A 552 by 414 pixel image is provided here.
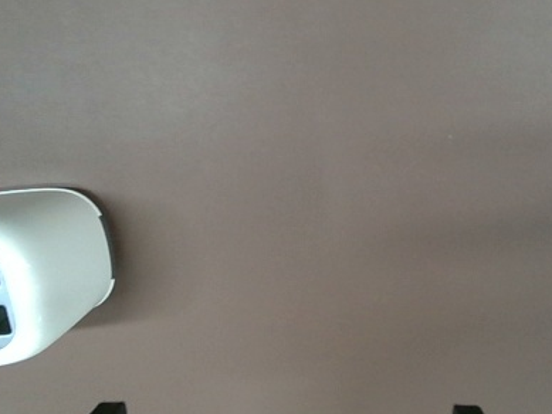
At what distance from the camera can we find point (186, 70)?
56.2 cm

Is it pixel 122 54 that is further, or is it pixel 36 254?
pixel 122 54

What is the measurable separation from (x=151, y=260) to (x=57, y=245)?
123 millimetres

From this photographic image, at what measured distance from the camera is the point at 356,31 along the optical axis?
1.777ft

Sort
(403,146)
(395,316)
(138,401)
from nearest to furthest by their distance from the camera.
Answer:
(403,146)
(395,316)
(138,401)

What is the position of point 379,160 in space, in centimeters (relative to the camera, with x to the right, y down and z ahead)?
(10.8, -4.7, 56.4)

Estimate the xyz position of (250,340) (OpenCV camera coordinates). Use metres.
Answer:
(-0.027, 0.150, 0.614)

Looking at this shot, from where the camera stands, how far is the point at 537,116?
0.543 meters

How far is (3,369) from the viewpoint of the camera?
2.113 feet

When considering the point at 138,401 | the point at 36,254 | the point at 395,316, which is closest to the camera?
the point at 36,254

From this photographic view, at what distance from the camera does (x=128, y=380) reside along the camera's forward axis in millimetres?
635

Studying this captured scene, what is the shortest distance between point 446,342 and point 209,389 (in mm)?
274

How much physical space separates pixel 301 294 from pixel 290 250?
0.051 metres

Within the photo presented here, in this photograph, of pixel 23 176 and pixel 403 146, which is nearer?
pixel 403 146

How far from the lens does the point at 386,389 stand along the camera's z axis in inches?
24.12

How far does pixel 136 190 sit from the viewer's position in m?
0.591

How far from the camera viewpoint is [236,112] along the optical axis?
0.566 m

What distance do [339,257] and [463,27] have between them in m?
0.264

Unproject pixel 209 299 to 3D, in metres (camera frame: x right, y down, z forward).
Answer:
(-0.072, 0.102, 0.609)

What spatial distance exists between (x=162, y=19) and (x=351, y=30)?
18.5 centimetres

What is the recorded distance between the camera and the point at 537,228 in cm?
56.4

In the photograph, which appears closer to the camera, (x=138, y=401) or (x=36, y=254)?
(x=36, y=254)

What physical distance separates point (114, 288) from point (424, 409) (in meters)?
0.377
